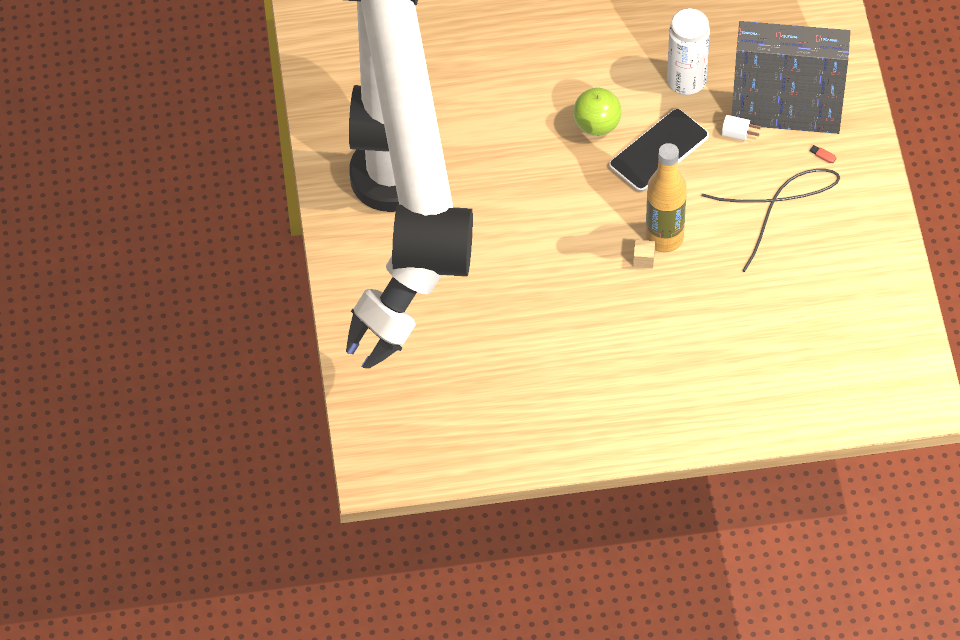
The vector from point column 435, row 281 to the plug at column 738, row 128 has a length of 0.68 meters.
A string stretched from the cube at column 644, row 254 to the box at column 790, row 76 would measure 0.36 meters.
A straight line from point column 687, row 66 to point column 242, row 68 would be 1.41 meters long.
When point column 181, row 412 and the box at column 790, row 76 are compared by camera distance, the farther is point column 181, row 412.
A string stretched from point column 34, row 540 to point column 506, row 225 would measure 1.20 meters.
